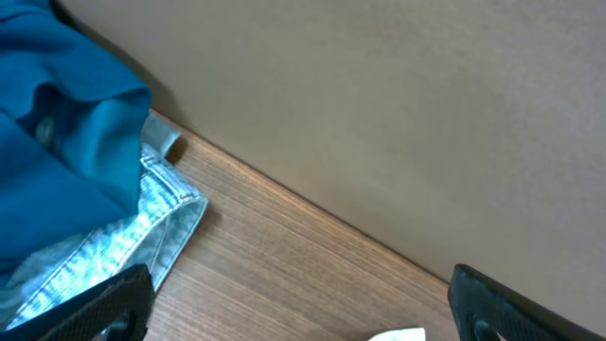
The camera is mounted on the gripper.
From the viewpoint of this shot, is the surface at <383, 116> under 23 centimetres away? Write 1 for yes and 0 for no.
1
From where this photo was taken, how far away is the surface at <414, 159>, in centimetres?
18.1 centimetres
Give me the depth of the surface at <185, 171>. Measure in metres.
0.307 metres
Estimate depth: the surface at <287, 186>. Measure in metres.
0.311 metres
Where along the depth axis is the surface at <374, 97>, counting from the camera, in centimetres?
15.7 centimetres
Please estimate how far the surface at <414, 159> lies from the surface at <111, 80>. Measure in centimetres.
22.9 centimetres
